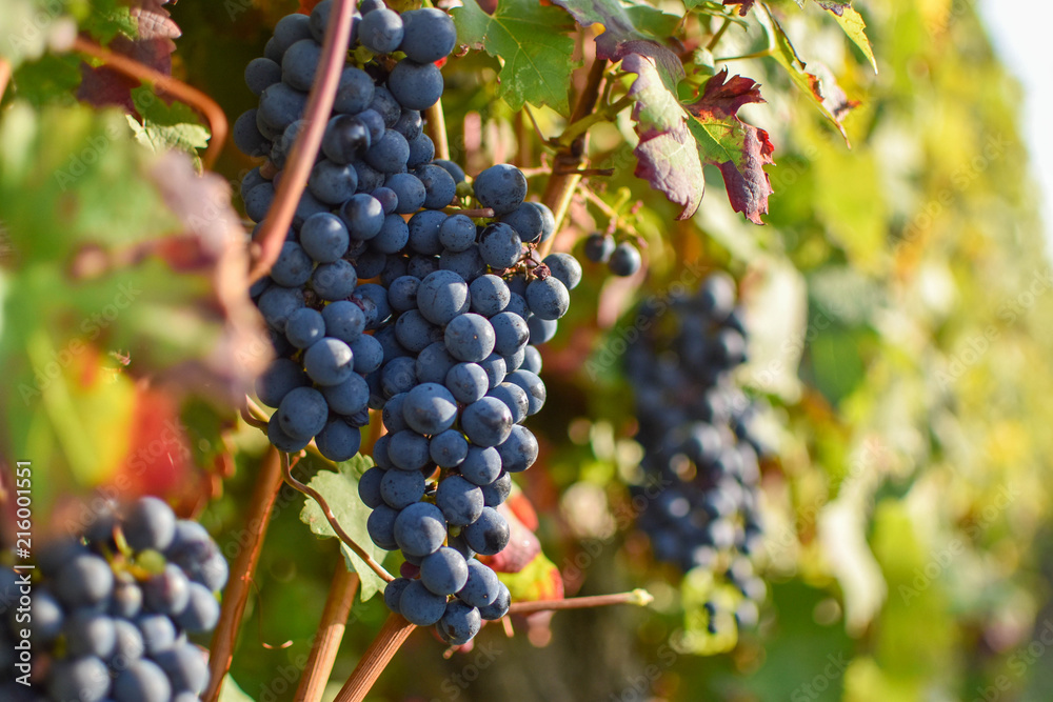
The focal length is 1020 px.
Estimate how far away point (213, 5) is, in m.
0.35
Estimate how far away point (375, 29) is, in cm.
26.6
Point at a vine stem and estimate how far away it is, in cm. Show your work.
Pixel: (571, 154)
Endpoints: (541, 257), (600, 59)
Size in the image = sqrt((600 - 541)**2 + (257 - 59)**2) = 207 px
Real size ~ 6.9 cm
Depth = focal length * real size / size in the image = 1020 * 6.9 / 207 = 34.0 cm
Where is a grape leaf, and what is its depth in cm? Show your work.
Pixel: (663, 138)
Endpoints: (636, 54), (689, 216)
Size in the image = sqrt((689 - 636)**2 + (216 - 54)**2) = 170 px
Real size ~ 4.9 cm
Depth = focal length * real size / size in the image = 1020 * 4.9 / 170 = 29.4 cm
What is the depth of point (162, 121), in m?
0.30
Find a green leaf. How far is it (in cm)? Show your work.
Pixel: (346, 518)
Endpoints: (332, 470), (370, 597)
Size in the image = sqrt((370 - 332)**2 + (597 - 470)**2) = 133 px
Real size ~ 4.1 cm
Depth = focal length * real size / size in the image = 1020 * 4.1 / 133 = 31.4 cm
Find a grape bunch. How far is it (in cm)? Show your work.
Pixel: (698, 441)
Endpoints: (686, 296), (711, 624)
Size in the image = sqrt((711 - 686)**2 + (624 - 296)**2) = 329 px
Real size ~ 17.4 cm
Depth = focal length * real size / size in the image = 1020 * 17.4 / 329 = 53.9 cm
